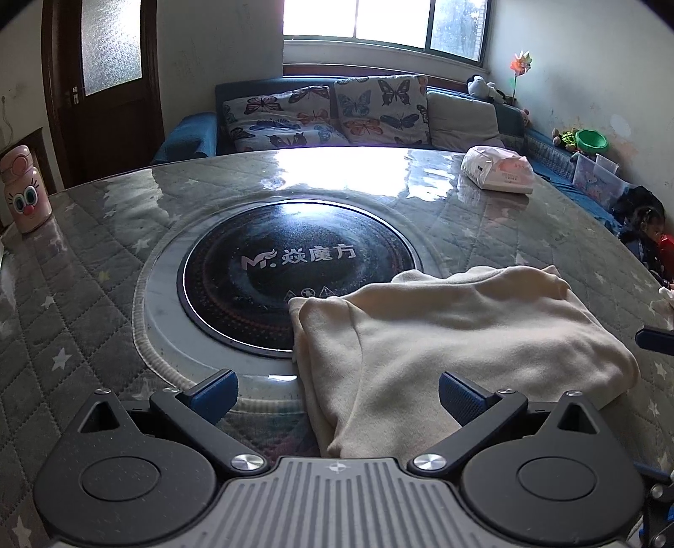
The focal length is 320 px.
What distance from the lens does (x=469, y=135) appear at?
1.801 m

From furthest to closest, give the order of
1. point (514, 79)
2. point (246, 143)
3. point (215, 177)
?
1. point (514, 79)
2. point (246, 143)
3. point (215, 177)

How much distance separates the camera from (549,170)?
5.835 ft

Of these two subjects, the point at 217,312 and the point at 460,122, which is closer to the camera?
the point at 217,312

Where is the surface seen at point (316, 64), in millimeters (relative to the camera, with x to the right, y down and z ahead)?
(-158, -1674, 1797)

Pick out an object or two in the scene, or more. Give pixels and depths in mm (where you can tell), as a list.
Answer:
- black cooktop [295,270]: 295 mm
- tissue pack [499,169]: 457 mm
- cream garment [455,337]: 212 mm
- child [649,228]
- pink cartoon bottle [23,190]

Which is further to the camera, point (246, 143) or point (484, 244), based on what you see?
point (246, 143)

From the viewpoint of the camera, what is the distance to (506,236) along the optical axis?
0.367m

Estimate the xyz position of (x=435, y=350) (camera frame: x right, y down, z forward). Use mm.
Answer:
(63, 35, 197)

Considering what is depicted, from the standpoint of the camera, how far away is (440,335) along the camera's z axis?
0.213 metres

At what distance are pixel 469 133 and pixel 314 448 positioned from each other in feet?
7.304

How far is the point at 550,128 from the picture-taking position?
6.174 feet

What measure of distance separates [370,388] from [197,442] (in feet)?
0.387

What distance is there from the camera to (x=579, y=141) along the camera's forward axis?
1478 mm

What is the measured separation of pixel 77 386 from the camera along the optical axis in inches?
6.84

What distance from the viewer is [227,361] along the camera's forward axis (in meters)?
0.215

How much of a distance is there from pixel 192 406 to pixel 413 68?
9.924 feet

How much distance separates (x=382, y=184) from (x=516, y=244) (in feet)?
0.696
